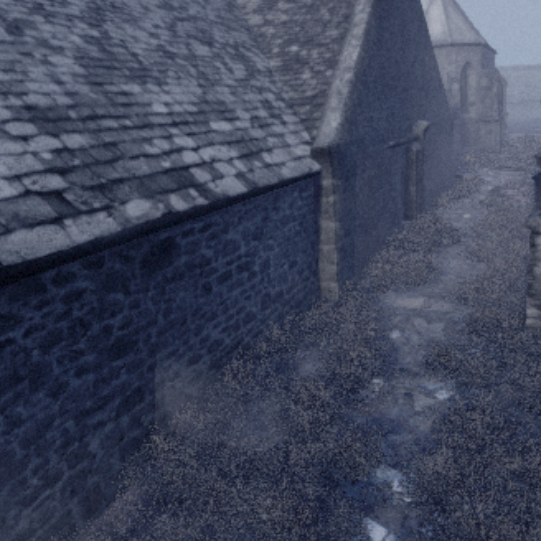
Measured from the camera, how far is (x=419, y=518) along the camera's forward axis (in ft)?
17.5

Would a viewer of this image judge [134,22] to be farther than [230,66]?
No

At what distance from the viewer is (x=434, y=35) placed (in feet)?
110

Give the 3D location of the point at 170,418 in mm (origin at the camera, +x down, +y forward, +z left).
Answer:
(1728, 6898, 1166)

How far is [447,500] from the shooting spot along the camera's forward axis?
5236 millimetres

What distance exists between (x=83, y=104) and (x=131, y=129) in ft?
2.07

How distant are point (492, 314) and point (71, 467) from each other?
6.51 m

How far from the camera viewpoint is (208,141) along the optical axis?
787 centimetres

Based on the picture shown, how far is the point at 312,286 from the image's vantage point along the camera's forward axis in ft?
34.0

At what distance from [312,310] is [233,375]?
307 cm

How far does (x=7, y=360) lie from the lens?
484 cm

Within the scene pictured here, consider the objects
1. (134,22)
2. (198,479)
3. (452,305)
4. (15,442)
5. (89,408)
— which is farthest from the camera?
(452,305)

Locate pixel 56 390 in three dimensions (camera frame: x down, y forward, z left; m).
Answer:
(1.05, 5.33, 1.95)

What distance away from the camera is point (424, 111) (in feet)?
56.0

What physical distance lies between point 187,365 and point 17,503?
7.81ft

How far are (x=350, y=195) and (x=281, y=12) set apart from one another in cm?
604

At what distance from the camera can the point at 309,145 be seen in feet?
33.3

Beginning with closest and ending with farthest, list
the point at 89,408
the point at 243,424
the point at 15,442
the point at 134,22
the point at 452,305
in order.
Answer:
the point at 15,442 → the point at 89,408 → the point at 243,424 → the point at 134,22 → the point at 452,305

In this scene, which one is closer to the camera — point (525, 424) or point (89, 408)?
point (89, 408)

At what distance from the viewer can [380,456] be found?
629 cm

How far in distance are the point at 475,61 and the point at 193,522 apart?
119 feet

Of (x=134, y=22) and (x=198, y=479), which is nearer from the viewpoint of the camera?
(x=198, y=479)

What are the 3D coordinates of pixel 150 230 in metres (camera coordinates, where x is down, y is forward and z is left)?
(-0.48, 5.92, 1.28)
